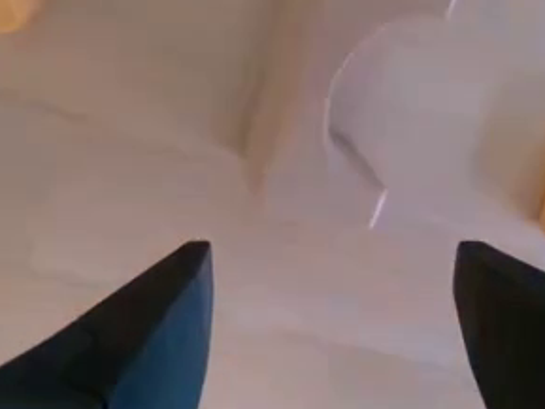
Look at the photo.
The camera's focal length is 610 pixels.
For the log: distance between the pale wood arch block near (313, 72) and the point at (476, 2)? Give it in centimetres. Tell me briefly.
4.3 cm or so.
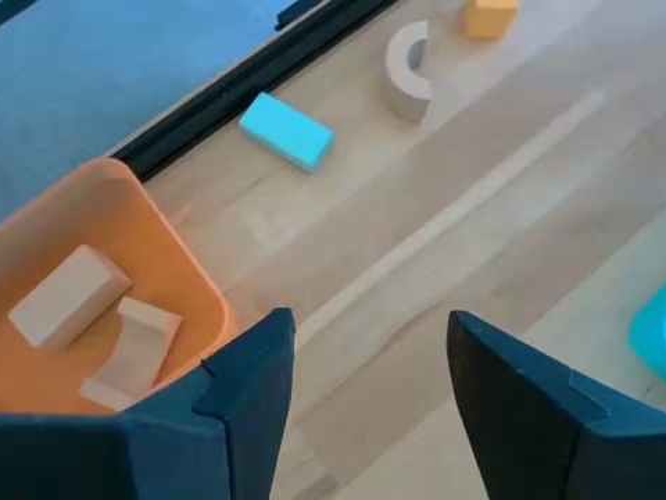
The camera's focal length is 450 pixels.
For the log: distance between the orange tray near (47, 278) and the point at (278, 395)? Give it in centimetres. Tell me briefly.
24.5 cm or so.
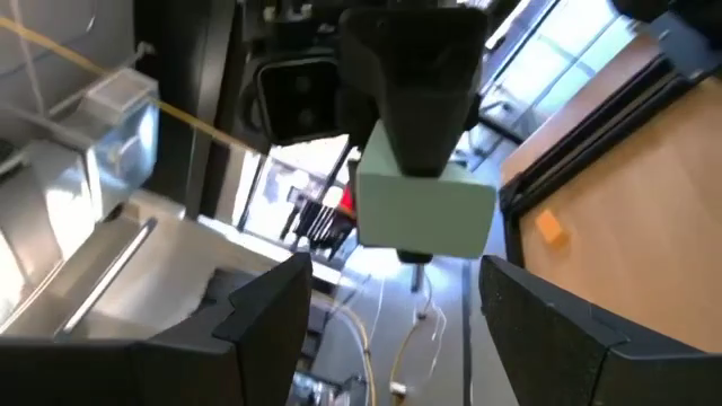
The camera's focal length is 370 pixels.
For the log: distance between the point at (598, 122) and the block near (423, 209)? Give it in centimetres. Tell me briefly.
53.1 cm or so.
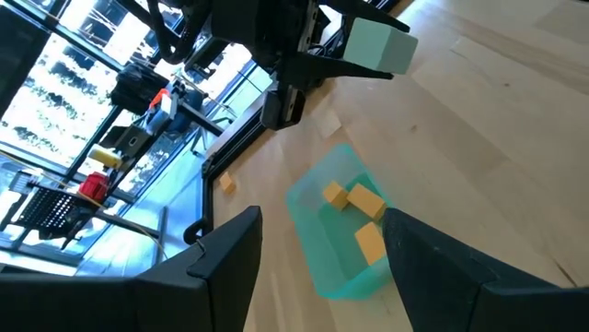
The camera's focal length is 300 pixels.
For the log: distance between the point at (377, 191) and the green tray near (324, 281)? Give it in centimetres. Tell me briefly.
15.1 cm or so.
